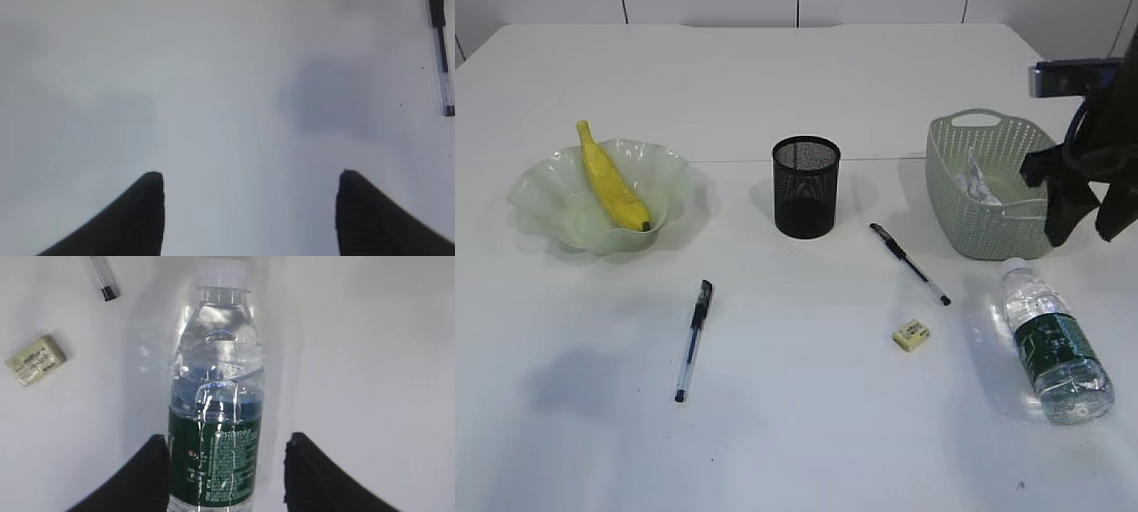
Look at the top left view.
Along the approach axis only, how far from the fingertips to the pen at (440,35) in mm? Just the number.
247
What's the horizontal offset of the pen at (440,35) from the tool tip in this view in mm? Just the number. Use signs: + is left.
-178
